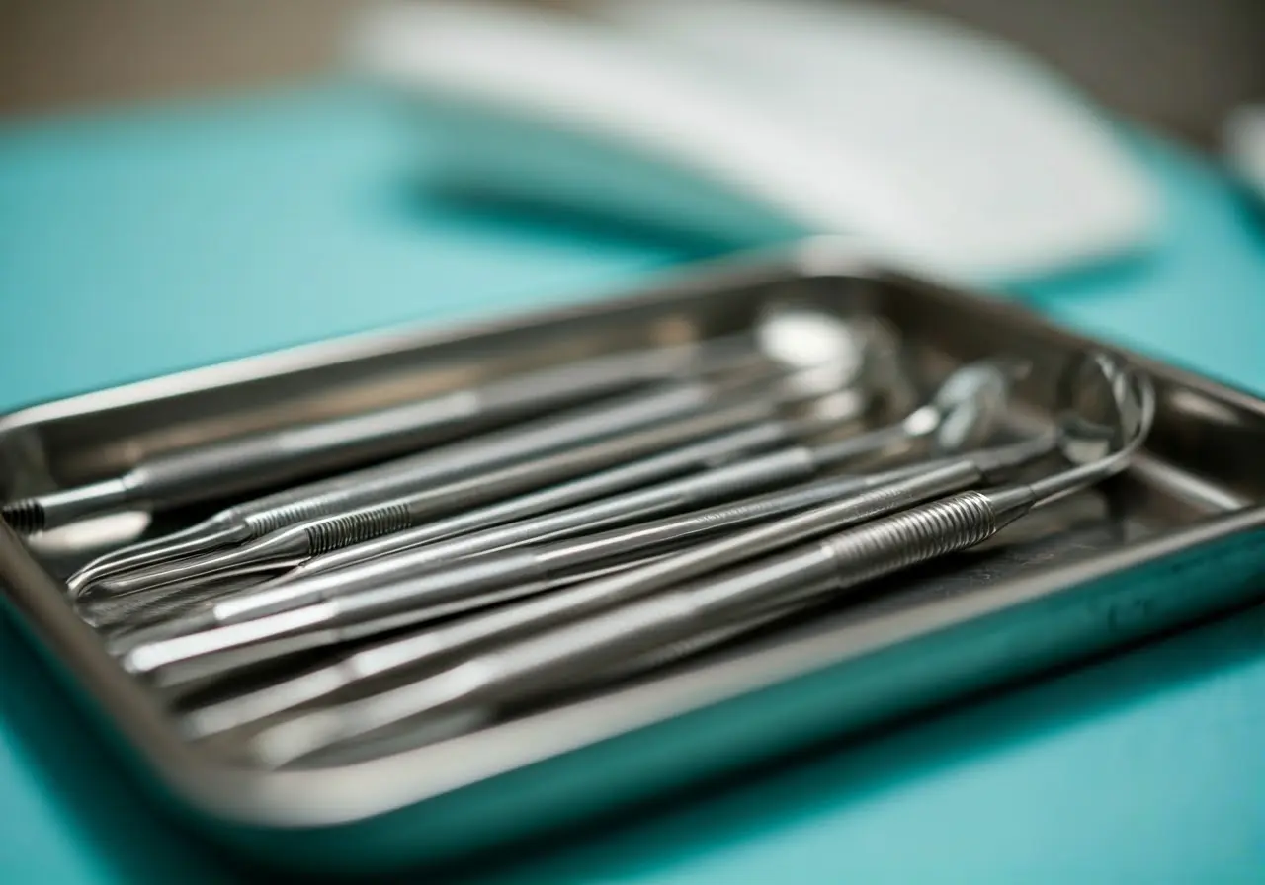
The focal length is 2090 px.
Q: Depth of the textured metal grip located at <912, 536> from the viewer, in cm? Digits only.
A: 33.0
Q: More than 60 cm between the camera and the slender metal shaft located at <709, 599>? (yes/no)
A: no
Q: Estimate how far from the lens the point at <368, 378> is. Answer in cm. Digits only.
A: 40.4
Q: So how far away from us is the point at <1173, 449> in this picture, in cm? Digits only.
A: 39.2
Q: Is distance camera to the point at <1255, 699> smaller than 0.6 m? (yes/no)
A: yes
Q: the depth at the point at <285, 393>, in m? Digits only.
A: 0.394
